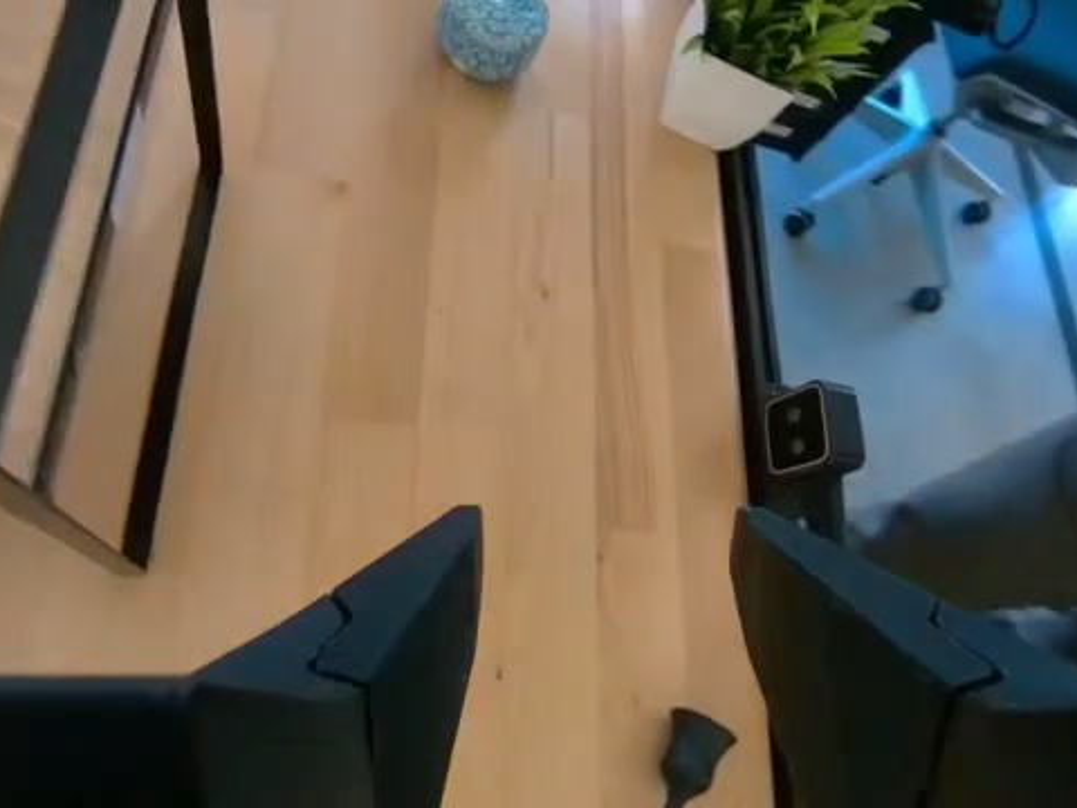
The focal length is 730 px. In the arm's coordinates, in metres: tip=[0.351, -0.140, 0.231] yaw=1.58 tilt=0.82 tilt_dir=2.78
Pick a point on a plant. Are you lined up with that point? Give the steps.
Plant: at (793, 41)
Where the gripper would land if it went straight down: (365, 657)
Offset right in the image ~ 0.179 m
Offset up in the image ~ 0.307 m
Image right, in the arm's axes = (cos(yaw), sin(yaw)) = (cos(1.58), sin(1.58)) = (-0.009, 1.000)
Image up, in the arm's axes = (-sin(yaw), cos(yaw)) = (-1.000, -0.009)
Move = offset right * image right + offset up * image up = 0.179 * (-0.009, 1.000) + 0.307 * (-1.000, -0.009) = (-0.309, 0.176) m
New position = tip + move = (0.351, -0.140) + (-0.309, 0.176) = (0.042, 0.036) m
Distance to move = sqrt((-0.309)**2 + 0.176**2) = 0.356 m
Lined up (within 0.02 m)? 0.356 >= 0.02, so no
